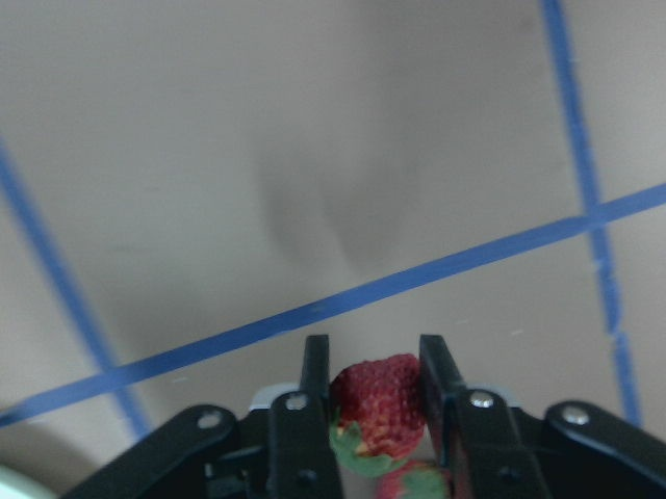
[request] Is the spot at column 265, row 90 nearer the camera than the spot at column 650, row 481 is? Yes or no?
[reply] no
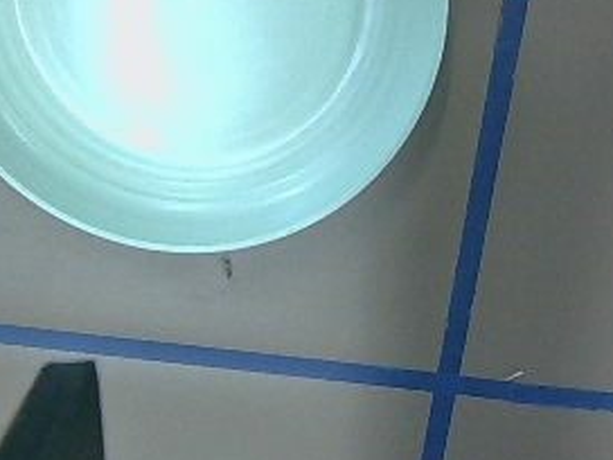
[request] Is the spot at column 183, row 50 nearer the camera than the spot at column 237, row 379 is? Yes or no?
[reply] yes
